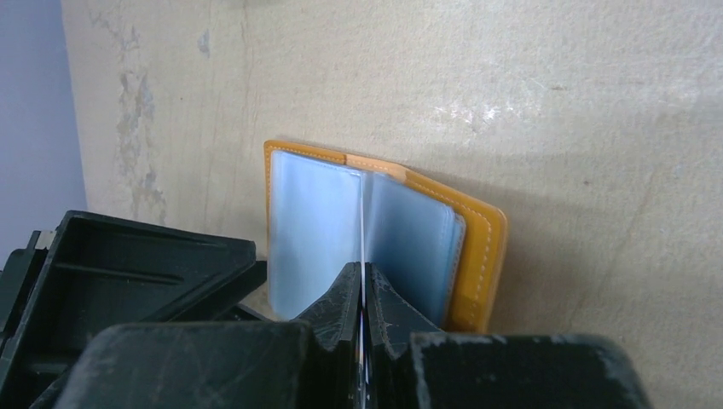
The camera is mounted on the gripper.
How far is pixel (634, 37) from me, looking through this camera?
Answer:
0.104 meters.
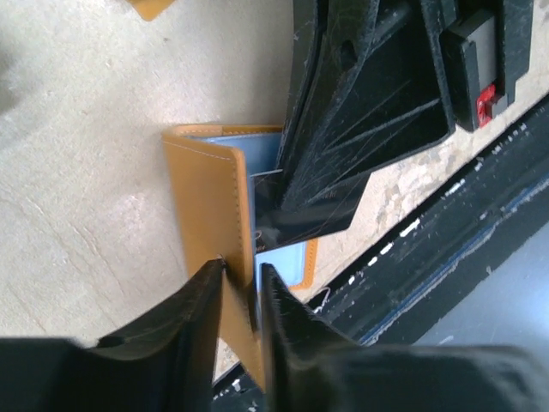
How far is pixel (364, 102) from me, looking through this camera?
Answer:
0.143 meters.
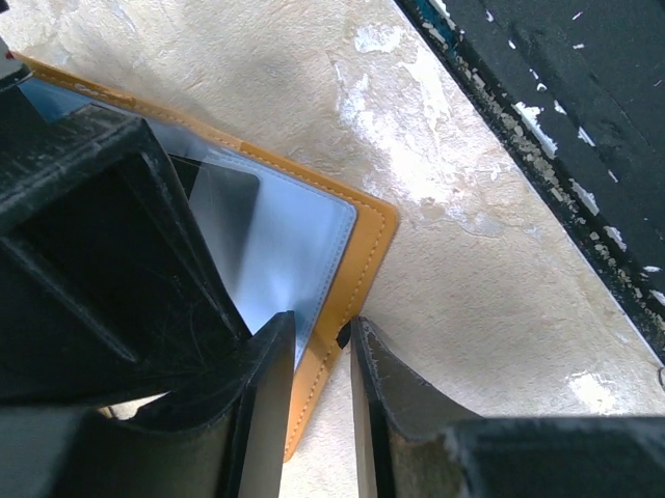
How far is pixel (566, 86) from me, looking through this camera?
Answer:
0.116 meters.
